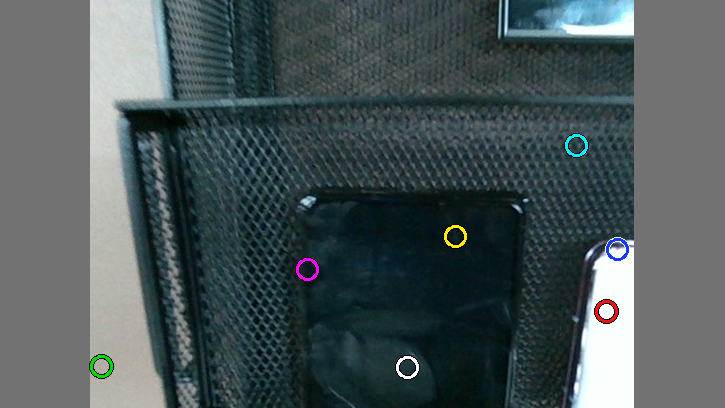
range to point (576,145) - 28.5 cm
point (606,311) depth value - 15.7 cm
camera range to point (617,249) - 15.5 cm
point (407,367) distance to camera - 16.7 cm
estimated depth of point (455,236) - 15.8 cm
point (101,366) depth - 32.4 cm
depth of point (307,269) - 16.4 cm
